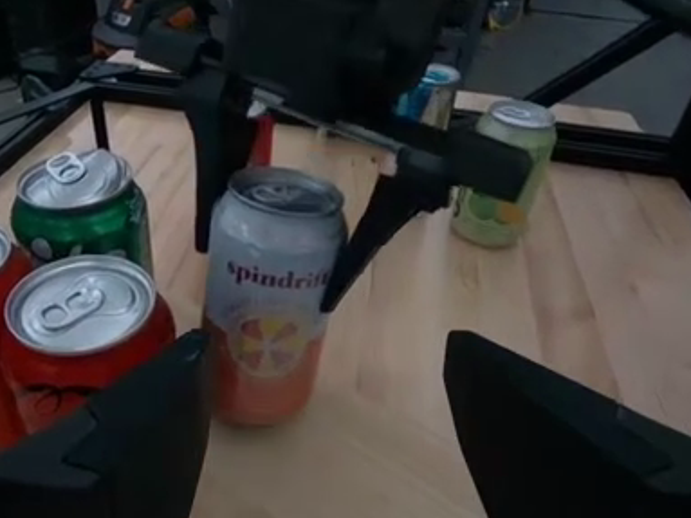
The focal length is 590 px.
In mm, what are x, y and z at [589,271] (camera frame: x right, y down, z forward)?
(218, 11, 554)

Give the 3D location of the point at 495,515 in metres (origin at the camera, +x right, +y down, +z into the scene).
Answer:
(0.022, 0.039, 0.091)

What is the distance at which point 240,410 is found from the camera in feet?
1.00

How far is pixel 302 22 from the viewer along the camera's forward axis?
0.673 feet

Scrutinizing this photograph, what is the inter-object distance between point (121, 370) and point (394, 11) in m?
0.16

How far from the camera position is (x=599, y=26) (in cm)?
419.9

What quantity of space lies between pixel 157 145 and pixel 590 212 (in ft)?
1.58

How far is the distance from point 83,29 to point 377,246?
10.762 feet

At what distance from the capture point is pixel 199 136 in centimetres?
27.0

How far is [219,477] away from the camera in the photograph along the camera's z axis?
0.990 feet

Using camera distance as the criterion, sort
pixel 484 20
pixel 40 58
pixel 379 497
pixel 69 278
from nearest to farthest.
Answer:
pixel 69 278, pixel 379 497, pixel 40 58, pixel 484 20

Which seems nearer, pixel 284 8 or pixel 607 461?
pixel 607 461

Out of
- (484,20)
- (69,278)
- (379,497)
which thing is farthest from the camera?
(484,20)

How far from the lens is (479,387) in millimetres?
94

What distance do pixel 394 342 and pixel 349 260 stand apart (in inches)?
7.72

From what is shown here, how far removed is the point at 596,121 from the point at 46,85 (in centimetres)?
286.8

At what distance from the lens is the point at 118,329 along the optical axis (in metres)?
0.21

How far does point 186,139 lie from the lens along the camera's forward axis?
26.79 inches

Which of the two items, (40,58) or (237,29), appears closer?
(237,29)

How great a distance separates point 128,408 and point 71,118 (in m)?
0.73

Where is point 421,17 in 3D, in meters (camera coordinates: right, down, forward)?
(0.026, -0.085, 0.209)

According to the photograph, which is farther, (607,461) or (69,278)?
(69,278)

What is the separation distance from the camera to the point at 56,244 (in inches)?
10.35
